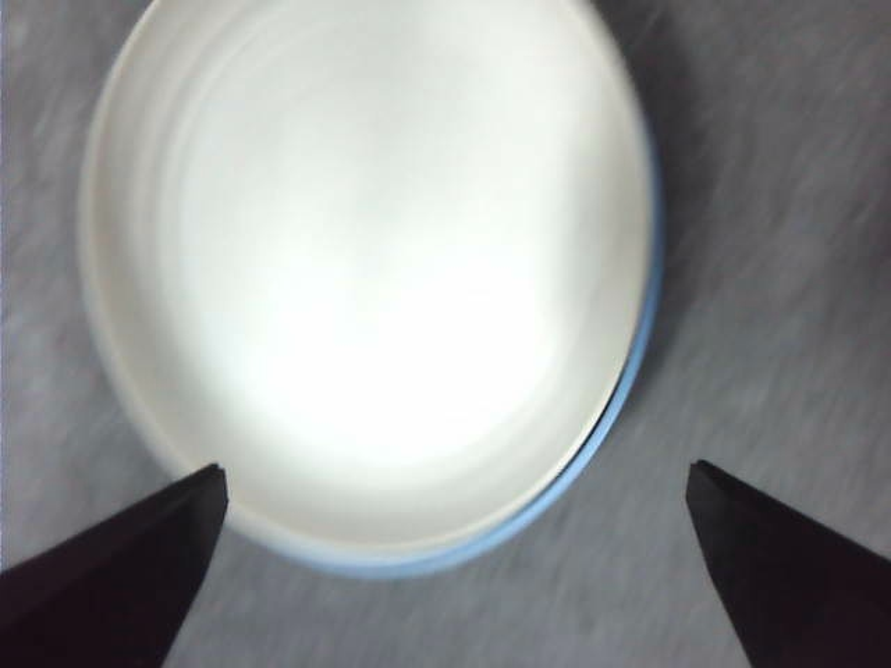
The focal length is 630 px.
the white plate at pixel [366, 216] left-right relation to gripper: left
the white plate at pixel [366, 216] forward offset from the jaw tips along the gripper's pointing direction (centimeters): 13.0
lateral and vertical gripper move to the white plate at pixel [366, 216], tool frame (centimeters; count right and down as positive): [-3.4, -2.8]
